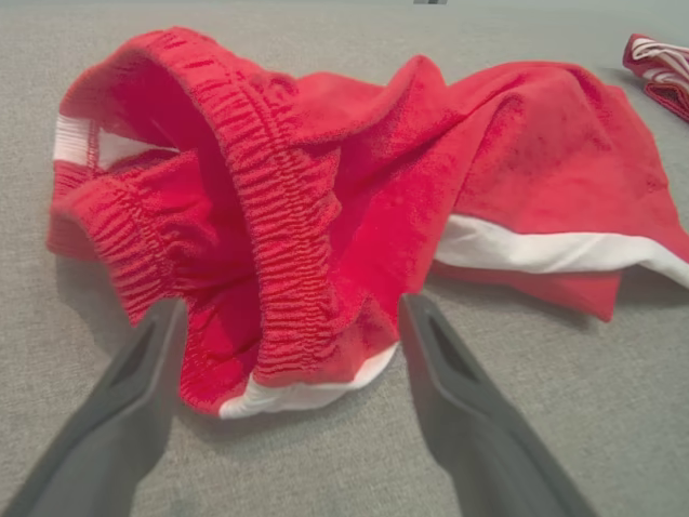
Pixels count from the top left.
closer to camera (pixel x=154, y=322 vs pixel x=281, y=467):
pixel x=154, y=322
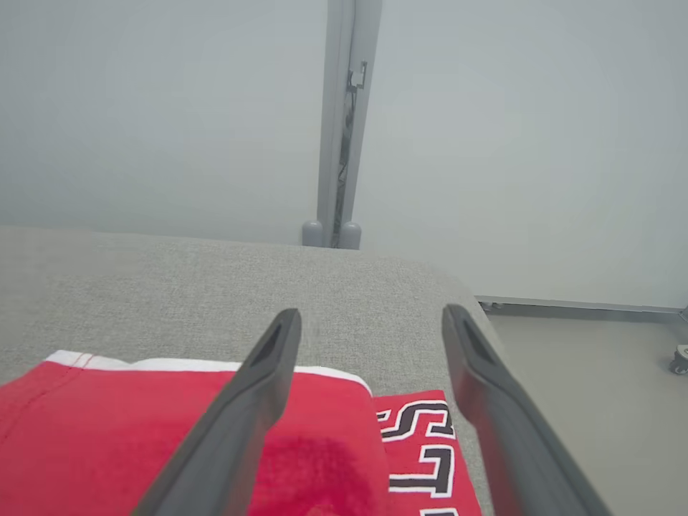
closer to camera (pixel x=461, y=125 vs pixel x=375, y=236):
pixel x=461, y=125
